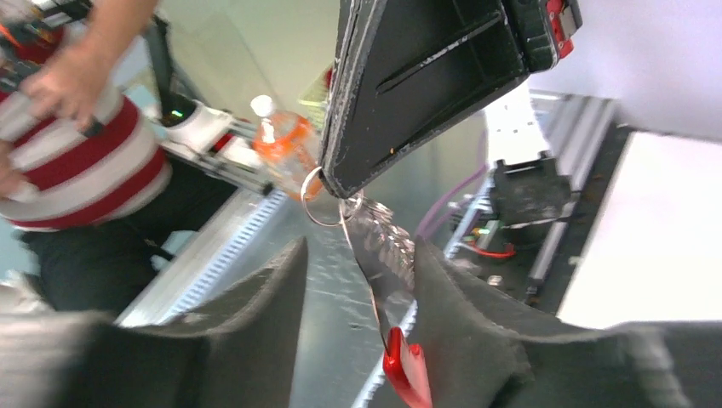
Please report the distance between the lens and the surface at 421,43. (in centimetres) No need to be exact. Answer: That's 12 centimetres.
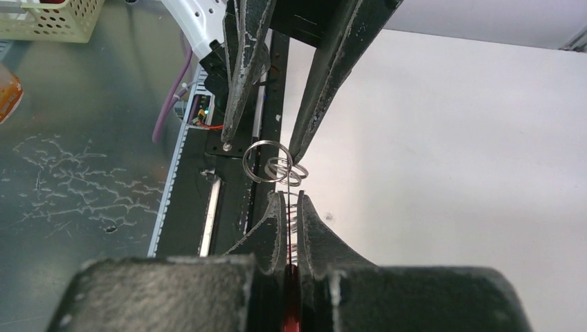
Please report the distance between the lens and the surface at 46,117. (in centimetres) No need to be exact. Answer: That's 48 centimetres.
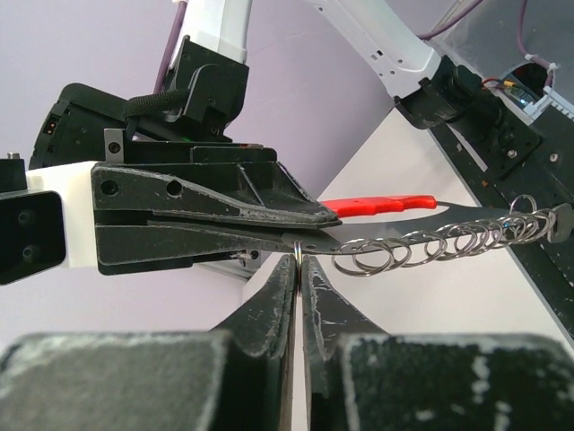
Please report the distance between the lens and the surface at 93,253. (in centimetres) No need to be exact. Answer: That's 21 centimetres.
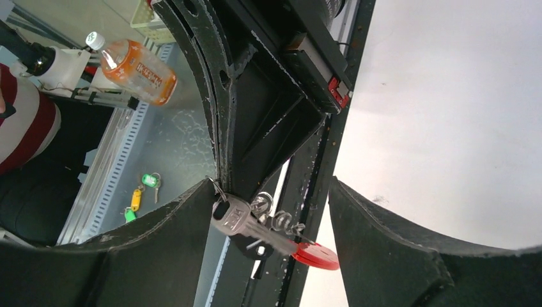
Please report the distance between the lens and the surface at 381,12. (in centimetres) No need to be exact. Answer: That's 54 centimetres.
